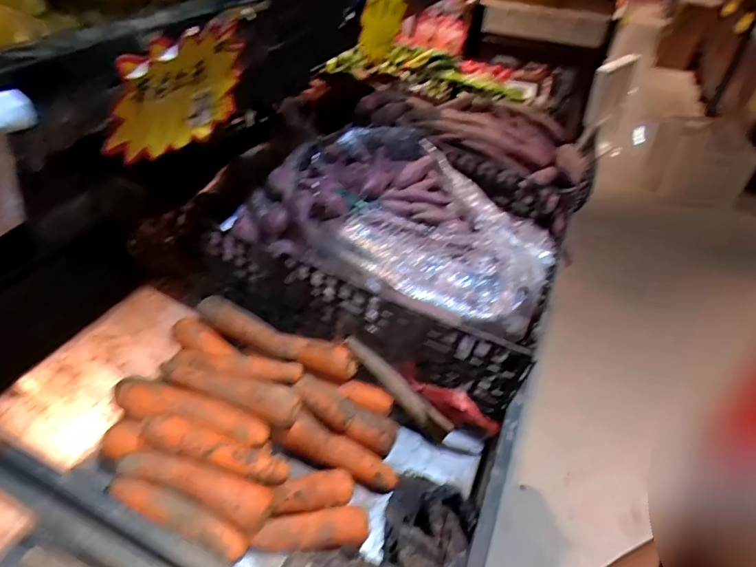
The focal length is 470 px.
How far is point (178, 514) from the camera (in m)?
0.499
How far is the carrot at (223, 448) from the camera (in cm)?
55.2
